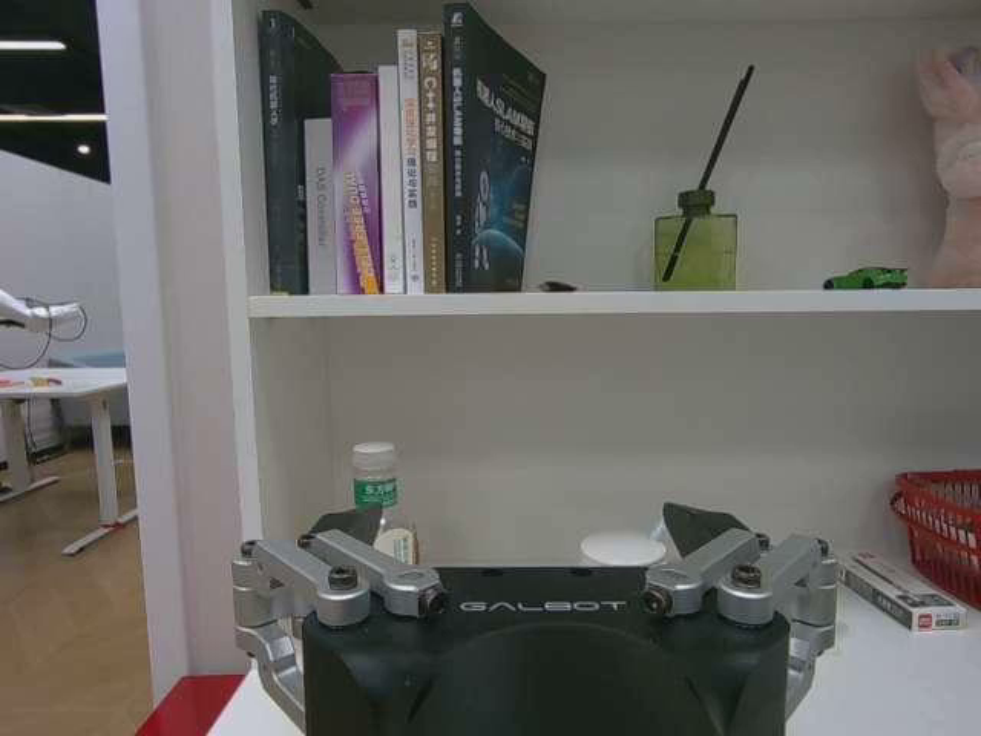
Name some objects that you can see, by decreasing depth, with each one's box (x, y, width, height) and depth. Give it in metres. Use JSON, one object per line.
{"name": "white desk", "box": [0, 368, 136, 187], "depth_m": 2.898}
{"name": "green glass diffuser bottle", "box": [653, 189, 84, 102], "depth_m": 0.689}
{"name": "red plastic basket", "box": [891, 471, 90, 136], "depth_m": 0.679}
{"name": "small white box", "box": [838, 552, 128, 81], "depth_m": 0.636}
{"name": "book", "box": [445, 3, 101, 288], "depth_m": 0.603}
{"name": "green toy car", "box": [823, 267, 84, 23], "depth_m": 0.594}
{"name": "white round lid", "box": [581, 531, 86, 36], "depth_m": 0.590}
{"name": "book", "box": [305, 118, 32, 176], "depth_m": 0.580}
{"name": "book", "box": [377, 64, 29, 230], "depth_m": 0.565}
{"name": "clear plastic bottle", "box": [353, 442, 65, 122], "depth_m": 0.564}
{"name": "book", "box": [259, 11, 81, 283], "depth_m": 0.563}
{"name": "book", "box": [330, 74, 53, 220], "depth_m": 0.553}
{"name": "white desk", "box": [210, 589, 771, 147], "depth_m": 0.544}
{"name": "book", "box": [397, 29, 28, 265], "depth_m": 0.543}
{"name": "book", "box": [418, 32, 28, 261], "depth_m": 0.541}

